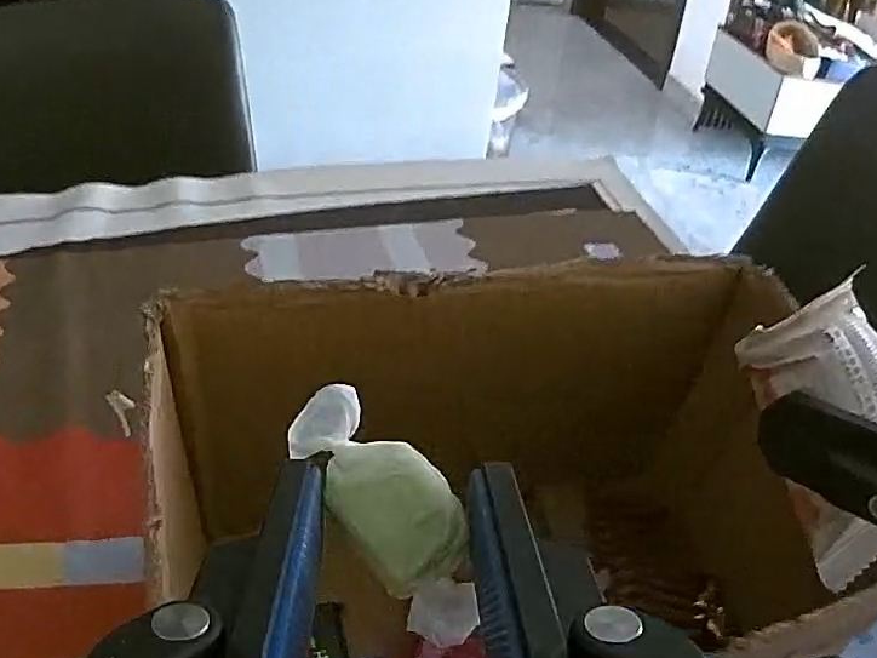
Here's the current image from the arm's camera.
width of the pale green snack at 393,502 in scene = 1.7 cm
the pale green snack at 393,502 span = 2.7 cm
dist the pale green snack at 393,502 to the cardboard box at 595,377 = 20.2 cm
